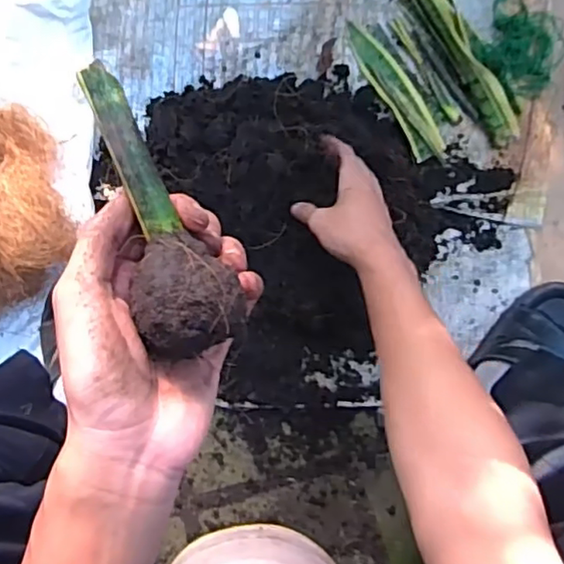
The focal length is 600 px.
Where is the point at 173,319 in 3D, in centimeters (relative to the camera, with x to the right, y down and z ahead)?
(-4.6, 1.6, 24.5)

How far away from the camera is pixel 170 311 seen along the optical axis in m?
0.244

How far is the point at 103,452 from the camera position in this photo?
0.783ft

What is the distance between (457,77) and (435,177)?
0.119 meters

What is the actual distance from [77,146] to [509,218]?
528 mm

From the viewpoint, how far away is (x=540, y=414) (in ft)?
1.840

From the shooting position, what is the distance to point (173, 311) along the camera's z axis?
0.244 metres

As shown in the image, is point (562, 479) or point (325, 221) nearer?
point (562, 479)

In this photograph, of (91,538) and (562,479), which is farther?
(562,479)

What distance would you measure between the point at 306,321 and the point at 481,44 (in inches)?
14.85

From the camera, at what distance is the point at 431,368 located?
0.486 meters

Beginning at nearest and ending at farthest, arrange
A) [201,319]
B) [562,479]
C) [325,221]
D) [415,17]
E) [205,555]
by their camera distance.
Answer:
[201,319] → [562,479] → [325,221] → [205,555] → [415,17]

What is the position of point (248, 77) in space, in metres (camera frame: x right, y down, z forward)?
(-0.050, -0.257, 0.777)

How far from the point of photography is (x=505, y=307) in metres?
0.790

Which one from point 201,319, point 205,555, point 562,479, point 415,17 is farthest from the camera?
point 415,17

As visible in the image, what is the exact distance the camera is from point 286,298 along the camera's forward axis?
0.727m

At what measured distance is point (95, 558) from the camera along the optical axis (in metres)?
0.250

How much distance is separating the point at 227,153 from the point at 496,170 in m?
0.318

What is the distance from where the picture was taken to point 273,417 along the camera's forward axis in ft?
2.524

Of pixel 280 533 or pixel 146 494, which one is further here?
pixel 280 533

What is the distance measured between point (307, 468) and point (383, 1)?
0.581 m

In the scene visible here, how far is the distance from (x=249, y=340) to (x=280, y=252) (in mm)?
113

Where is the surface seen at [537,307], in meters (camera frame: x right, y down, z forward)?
(0.275, 0.031, 0.768)
